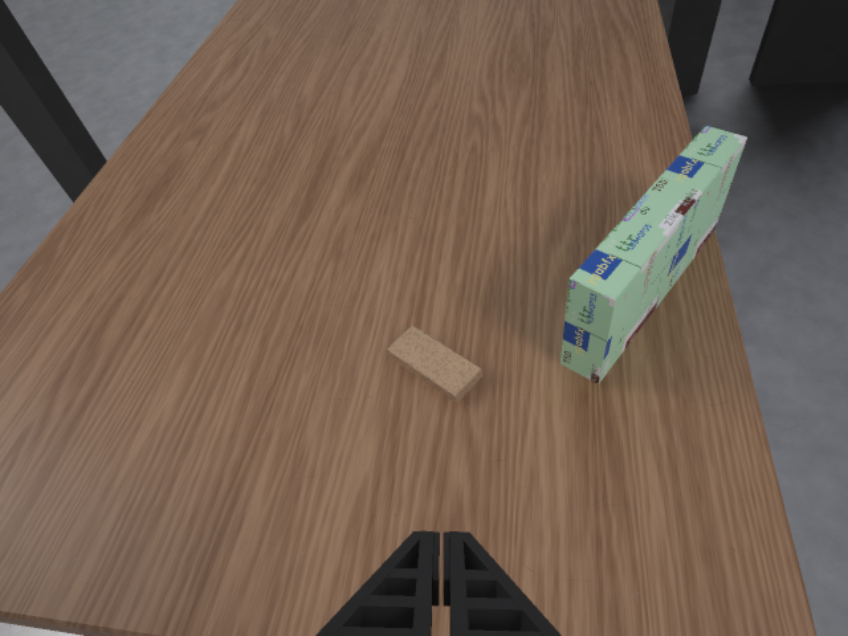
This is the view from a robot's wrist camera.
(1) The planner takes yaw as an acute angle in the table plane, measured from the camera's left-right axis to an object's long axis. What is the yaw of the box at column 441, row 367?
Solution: 42°.
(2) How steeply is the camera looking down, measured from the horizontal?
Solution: 50°.
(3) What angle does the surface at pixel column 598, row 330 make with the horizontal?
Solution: 90°.
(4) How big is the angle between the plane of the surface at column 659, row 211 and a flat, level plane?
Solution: 0°.
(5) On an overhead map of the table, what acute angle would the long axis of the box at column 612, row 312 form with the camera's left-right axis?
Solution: 49°.
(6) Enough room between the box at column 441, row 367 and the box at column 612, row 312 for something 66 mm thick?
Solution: No.
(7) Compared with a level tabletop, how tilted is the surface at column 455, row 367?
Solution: 0°.
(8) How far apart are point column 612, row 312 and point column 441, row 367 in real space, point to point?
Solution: 105 mm.
